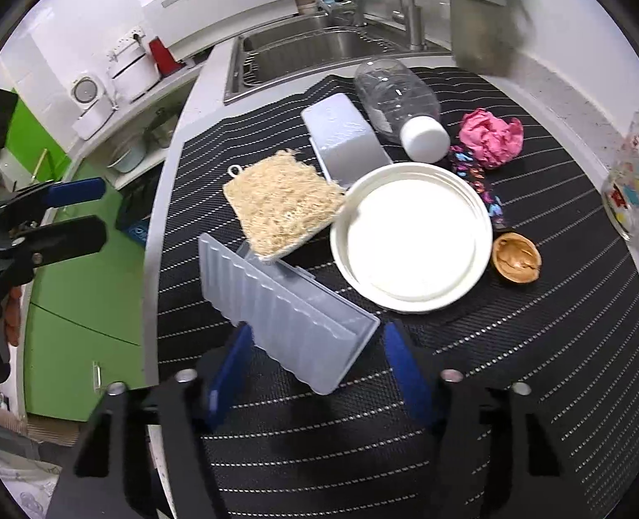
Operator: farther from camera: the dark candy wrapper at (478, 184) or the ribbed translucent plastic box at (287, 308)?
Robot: That's the dark candy wrapper.
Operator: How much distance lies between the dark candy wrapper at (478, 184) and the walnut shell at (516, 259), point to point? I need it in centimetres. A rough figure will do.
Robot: The distance is about 6 cm.
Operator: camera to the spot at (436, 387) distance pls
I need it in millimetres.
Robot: Roughly 68 mm.
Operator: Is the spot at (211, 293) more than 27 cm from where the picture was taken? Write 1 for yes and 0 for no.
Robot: 0
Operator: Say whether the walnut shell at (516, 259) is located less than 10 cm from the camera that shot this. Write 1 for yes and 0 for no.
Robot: 0
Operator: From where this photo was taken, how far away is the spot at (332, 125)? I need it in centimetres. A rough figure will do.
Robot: The spot at (332, 125) sits about 17 cm away.
